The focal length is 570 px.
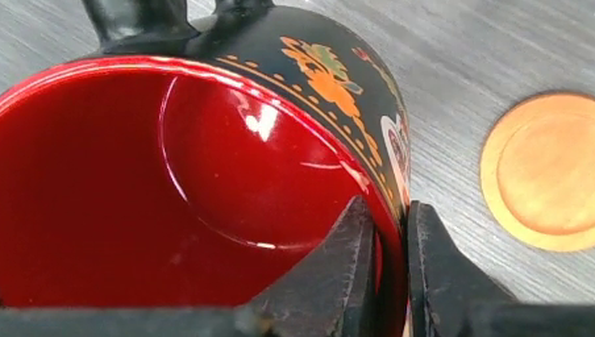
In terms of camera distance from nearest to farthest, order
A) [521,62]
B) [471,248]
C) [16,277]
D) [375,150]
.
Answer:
[375,150] < [16,277] < [521,62] < [471,248]

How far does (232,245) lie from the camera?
205 millimetres

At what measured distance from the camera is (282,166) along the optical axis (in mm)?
193

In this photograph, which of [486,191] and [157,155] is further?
[486,191]

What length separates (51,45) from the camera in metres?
0.434

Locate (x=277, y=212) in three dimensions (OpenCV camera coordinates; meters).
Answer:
(-0.006, 0.015, 0.199)

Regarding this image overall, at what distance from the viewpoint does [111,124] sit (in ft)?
0.564

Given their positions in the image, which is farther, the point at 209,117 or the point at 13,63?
the point at 13,63

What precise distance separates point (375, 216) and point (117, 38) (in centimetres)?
6.1

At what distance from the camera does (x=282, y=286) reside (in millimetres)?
89

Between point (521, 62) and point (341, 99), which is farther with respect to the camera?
point (521, 62)

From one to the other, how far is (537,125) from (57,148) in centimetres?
24.1

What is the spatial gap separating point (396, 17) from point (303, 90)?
231mm

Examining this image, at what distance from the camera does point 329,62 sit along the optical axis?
0.136 m

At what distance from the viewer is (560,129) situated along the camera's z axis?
0.294 meters

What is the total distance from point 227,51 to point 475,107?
9.13 inches

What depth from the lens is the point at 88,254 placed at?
172 millimetres

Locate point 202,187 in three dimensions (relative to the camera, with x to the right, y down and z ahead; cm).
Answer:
(-3.1, 0.6, 20.3)

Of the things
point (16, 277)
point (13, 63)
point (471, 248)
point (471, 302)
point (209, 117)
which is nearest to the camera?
point (471, 302)

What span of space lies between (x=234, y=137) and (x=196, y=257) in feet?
0.137

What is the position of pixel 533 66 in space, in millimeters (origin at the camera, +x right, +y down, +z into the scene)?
(132, -57, 299)

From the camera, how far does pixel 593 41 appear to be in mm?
284

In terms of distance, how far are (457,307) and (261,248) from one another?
13.2 centimetres
